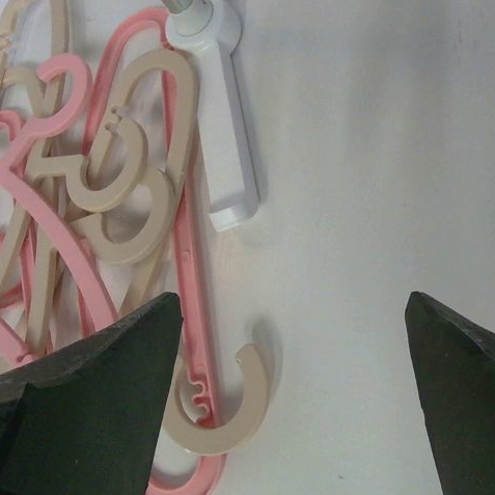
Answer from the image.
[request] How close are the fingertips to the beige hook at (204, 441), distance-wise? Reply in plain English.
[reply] Straight-line range from the fingertips to the beige hook at (204, 441): 16.8 centimetres.
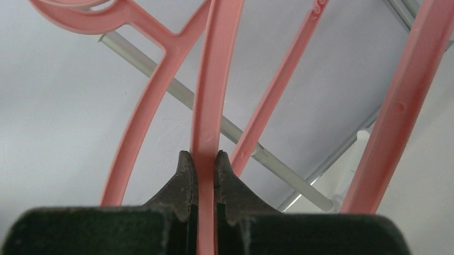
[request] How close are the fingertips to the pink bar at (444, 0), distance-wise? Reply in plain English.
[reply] Straight-line range from the fingertips to the pink bar at (444, 0): 12.6 centimetres.
